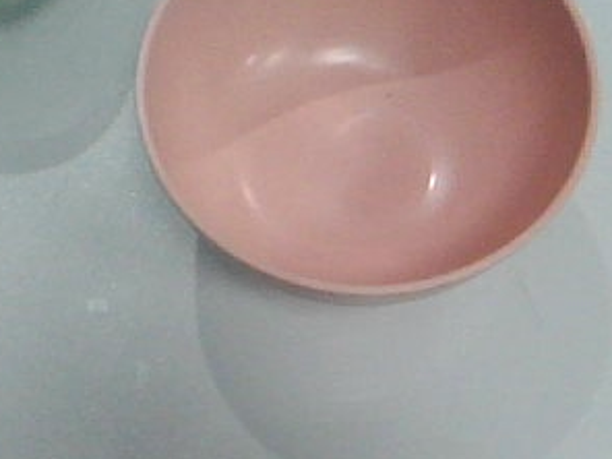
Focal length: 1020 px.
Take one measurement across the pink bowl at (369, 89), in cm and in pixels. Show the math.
True size ≈ 13.7 cm
Edge pixels: (139, 93), (594, 93)
Size in pixels = 594 - 139 = 455 px
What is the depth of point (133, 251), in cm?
35.0
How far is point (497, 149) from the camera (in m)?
0.325
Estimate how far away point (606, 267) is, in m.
0.340
